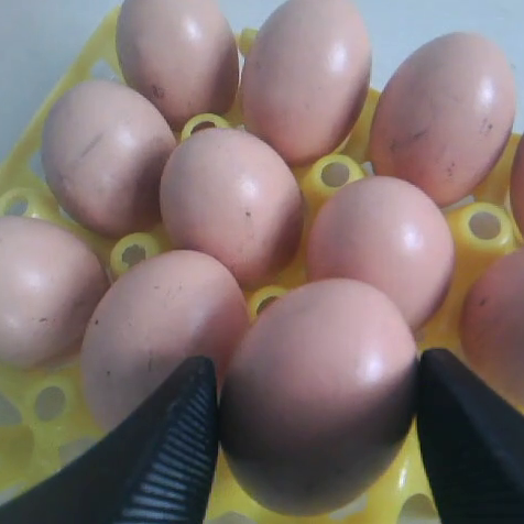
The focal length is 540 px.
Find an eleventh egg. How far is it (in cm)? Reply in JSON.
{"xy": [310, 330], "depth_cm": 10.7}
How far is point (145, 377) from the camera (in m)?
0.13
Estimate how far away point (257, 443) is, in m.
0.11
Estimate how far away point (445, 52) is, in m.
0.15
